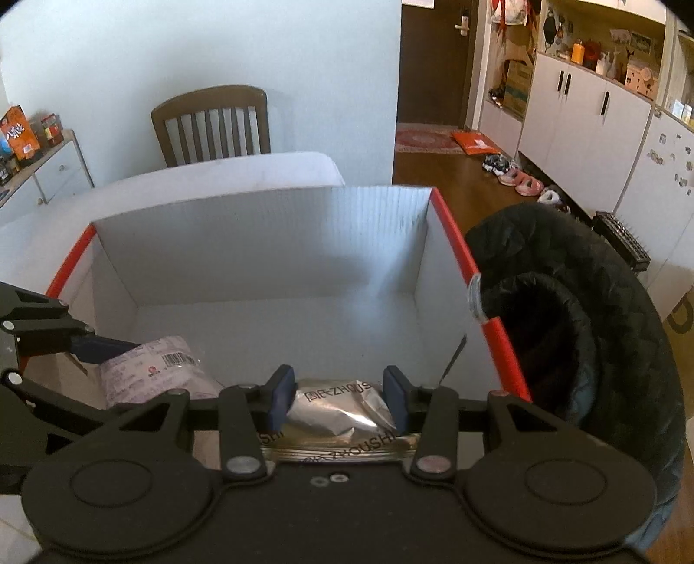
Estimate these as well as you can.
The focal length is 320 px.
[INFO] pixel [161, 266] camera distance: 10 inches
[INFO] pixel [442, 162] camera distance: 84 inches
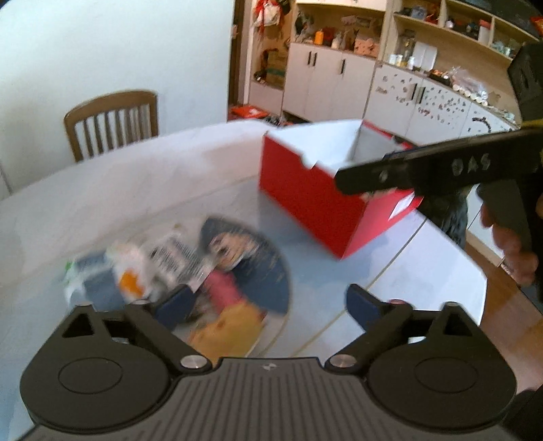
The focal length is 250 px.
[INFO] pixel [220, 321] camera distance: 9 inches
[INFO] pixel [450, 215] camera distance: 21 inches
